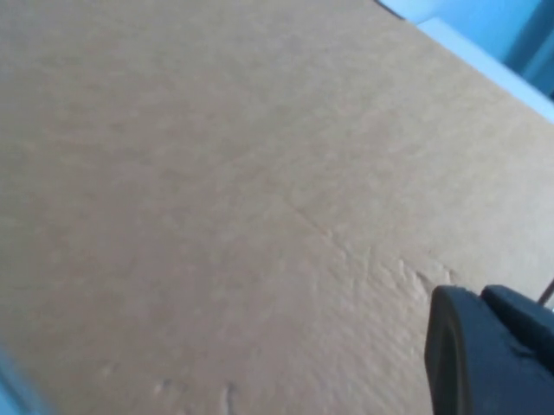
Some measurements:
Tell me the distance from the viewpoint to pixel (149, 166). about 40.7 centimeters
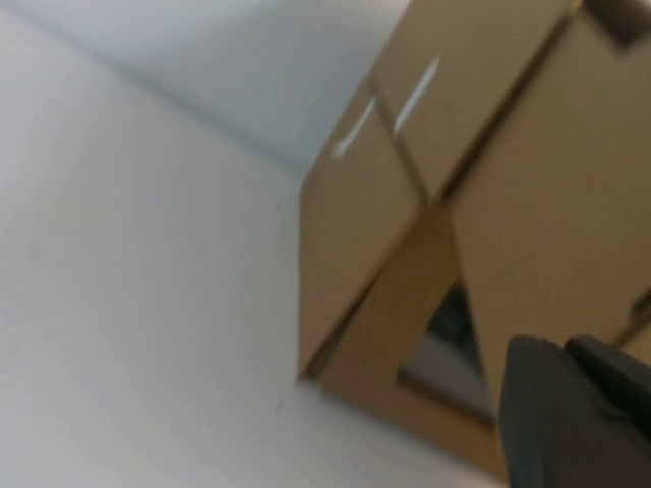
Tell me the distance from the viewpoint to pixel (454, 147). about 37.2 centimeters
